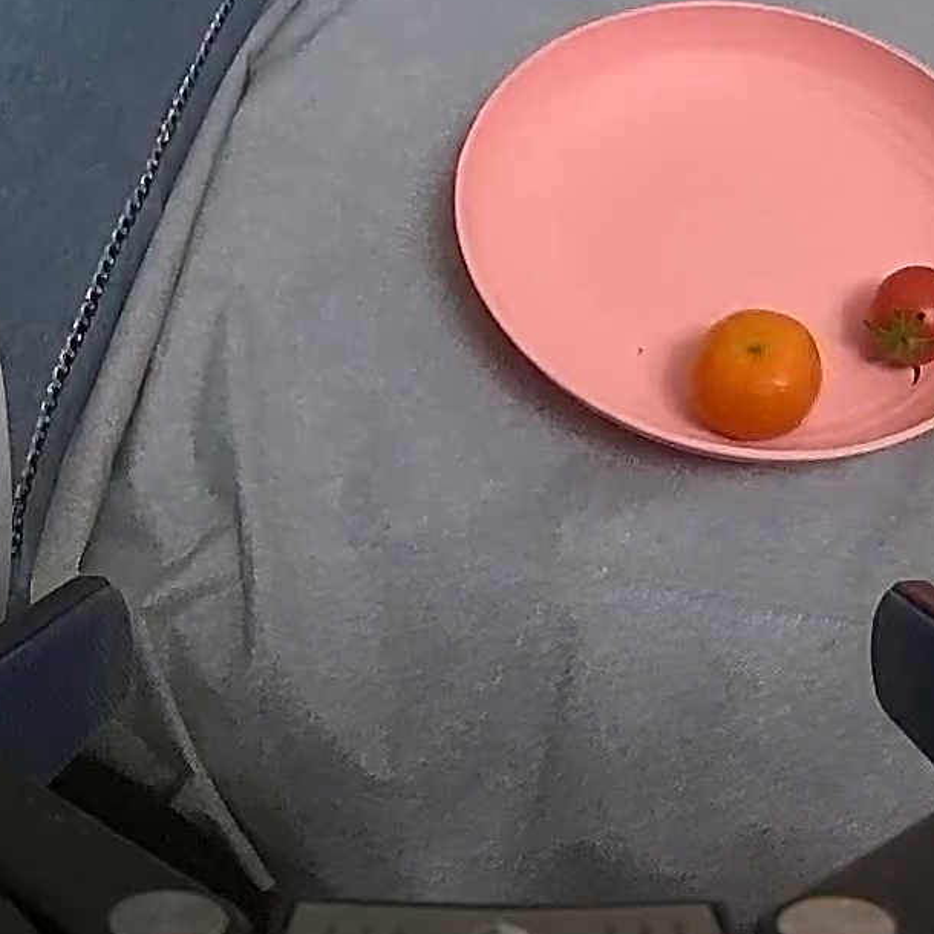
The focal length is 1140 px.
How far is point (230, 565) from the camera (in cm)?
31.6
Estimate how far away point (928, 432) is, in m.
0.345
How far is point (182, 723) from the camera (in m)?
0.295
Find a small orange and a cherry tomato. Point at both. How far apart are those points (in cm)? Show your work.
Small orange: at (755, 372), depth ≈ 32.9 cm
Cherry tomato: at (917, 310), depth ≈ 34.6 cm
Gap in the image plane ≈ 6.0 cm
Depth gap = 34.6 - 32.9 = 1.7 cm
Straight-line distance = √(gap in the image plane² + depth gap²) = √(6.0² + 1.7²) = 6.2 cm
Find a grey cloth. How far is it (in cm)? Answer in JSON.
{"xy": [466, 642], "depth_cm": 30.9}
